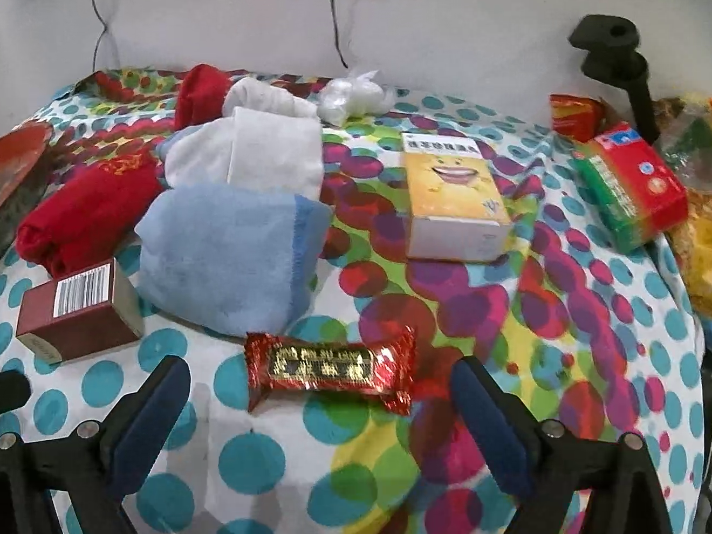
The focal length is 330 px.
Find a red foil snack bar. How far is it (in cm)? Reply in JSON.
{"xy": [330, 371], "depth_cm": 11.0}
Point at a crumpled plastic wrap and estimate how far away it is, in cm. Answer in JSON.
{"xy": [353, 98], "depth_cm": 25.2}
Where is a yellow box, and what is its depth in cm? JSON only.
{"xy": [454, 196], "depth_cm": 15.4}
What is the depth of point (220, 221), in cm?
13.0
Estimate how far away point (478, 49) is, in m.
0.27
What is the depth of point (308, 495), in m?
0.10
